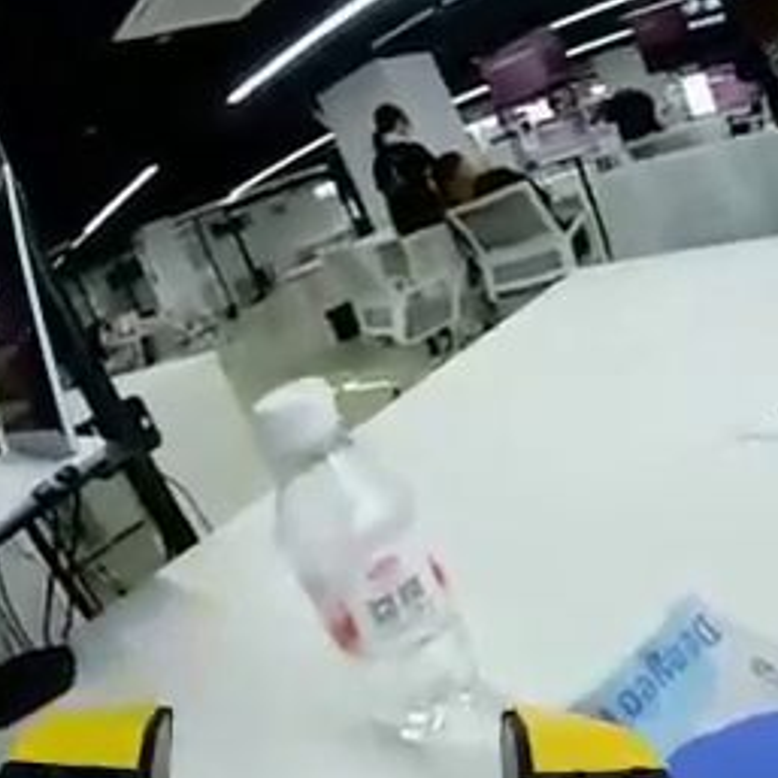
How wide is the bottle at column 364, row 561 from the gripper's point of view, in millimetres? 51
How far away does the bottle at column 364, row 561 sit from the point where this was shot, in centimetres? 24.6
